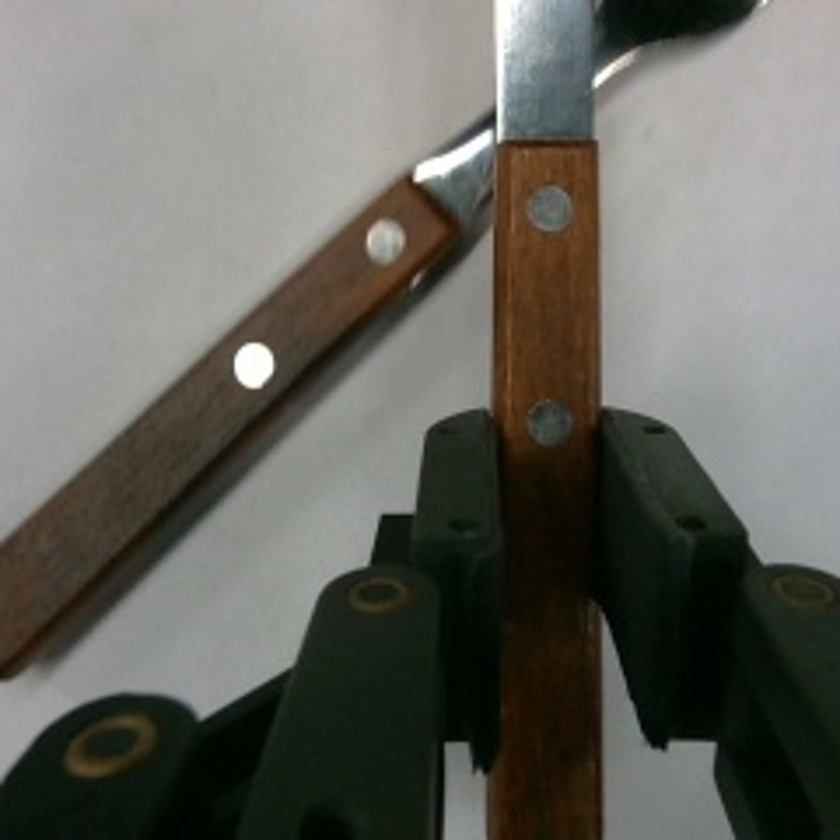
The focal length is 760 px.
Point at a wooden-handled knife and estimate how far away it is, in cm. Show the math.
Pixel: (551, 316)
Edge pixels: (496, 420), (598, 419)
Apparent size = √((598 − 496)² + (420 − 419)²) = 102 px
Actual size ≈ 1.2 cm
Distance from the camera = focal length × actual size / apparent size = 760 × 1.2 / 102 = 8.9 cm
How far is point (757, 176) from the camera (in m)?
0.126
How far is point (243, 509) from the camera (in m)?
0.121
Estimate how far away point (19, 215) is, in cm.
12.0
